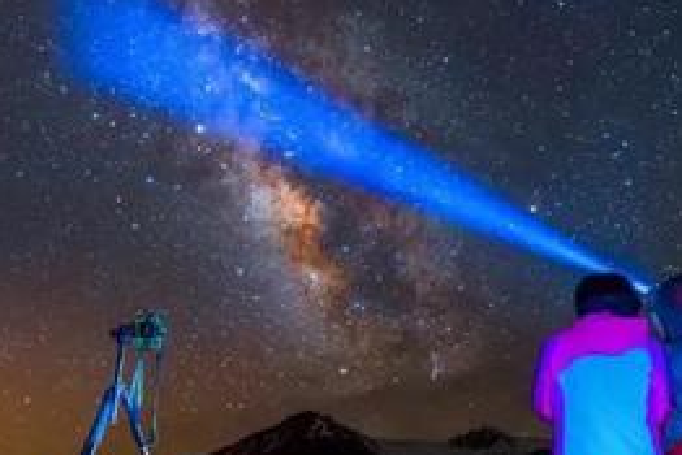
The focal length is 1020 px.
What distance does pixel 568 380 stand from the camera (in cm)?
364

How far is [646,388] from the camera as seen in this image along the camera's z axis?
11.6 ft

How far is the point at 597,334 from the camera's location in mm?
3636

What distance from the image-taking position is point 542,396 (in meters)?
3.74

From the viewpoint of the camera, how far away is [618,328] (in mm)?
3610

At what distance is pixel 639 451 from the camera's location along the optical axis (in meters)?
3.47
